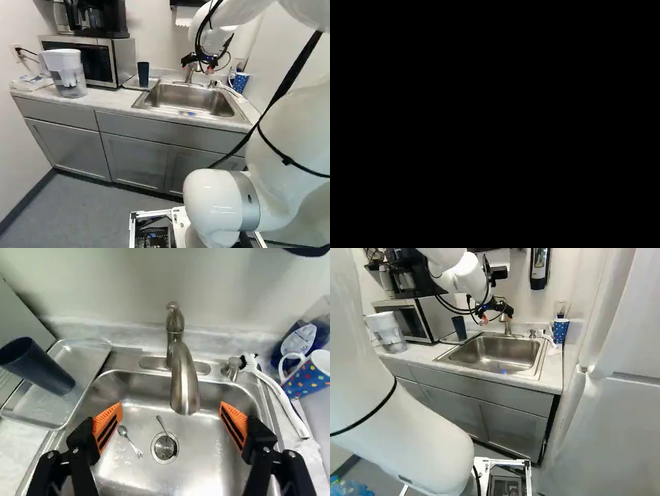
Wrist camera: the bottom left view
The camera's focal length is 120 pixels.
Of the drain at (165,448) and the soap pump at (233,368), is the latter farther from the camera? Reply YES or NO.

NO

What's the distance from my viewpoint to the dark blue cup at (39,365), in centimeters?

29.7 centimeters

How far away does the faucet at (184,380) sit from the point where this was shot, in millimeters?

188 millimeters

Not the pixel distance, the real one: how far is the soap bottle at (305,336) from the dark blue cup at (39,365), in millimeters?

671 millimeters

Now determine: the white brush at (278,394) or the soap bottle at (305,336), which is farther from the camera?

The white brush

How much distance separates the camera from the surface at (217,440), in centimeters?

50.7 centimeters

